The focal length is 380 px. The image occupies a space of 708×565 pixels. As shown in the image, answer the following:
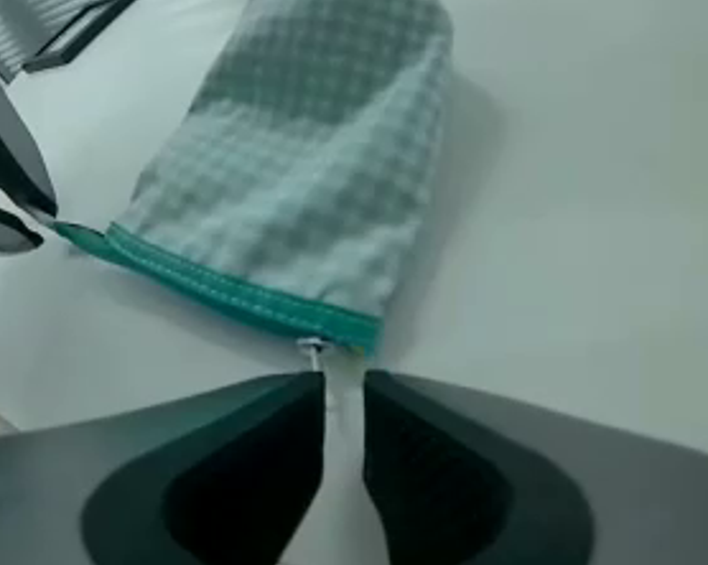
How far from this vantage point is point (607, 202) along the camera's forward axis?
0.492 feet

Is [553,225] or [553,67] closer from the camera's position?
[553,225]

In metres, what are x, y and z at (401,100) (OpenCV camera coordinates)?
(0.022, -0.082, 0.161)

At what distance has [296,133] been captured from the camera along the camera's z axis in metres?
0.180

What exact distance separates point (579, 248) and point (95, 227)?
0.260 metres

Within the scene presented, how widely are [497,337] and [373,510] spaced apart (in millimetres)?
75

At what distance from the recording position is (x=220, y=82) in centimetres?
18.2

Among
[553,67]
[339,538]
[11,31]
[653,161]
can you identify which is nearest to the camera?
[339,538]

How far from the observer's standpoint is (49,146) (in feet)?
0.888

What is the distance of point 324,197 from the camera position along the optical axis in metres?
0.154

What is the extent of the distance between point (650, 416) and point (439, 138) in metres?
0.140

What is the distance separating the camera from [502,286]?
0.149 meters

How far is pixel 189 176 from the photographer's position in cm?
17.5

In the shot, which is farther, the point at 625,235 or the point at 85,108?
the point at 85,108

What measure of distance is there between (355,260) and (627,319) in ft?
0.351

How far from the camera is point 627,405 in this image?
0.404 feet

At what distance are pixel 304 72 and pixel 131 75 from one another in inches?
8.95

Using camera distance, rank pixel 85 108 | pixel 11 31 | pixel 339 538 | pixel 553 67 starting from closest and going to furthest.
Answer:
1. pixel 339 538
2. pixel 553 67
3. pixel 85 108
4. pixel 11 31

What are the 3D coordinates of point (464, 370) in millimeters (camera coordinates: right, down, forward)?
(40, 33, 141)

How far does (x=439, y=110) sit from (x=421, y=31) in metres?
0.044

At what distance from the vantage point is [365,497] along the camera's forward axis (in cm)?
13.3

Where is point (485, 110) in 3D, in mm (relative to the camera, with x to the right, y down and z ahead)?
(70, -87, 180)
